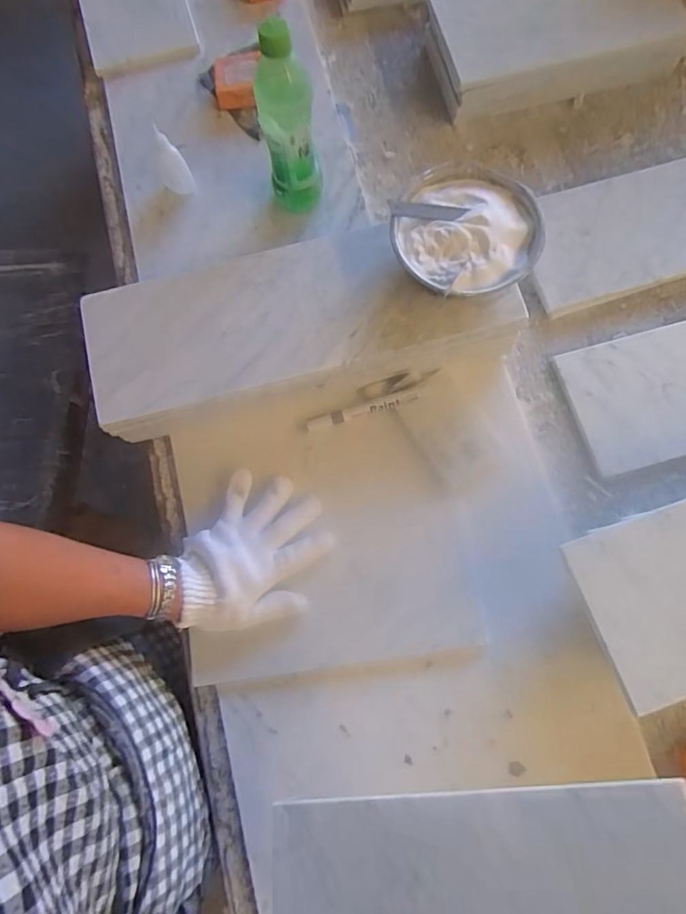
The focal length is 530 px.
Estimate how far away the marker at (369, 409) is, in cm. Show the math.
Opposite edges: (304, 428), (420, 391)
Actual size across the view ≈ 13.4 cm
Apparent size = sqrt((420 - 304)^2 + (428 - 391)^2) = 122 px
Depth = focal length * actual size / apparent size = 530 * 13.4 / 122 = 58.2 cm
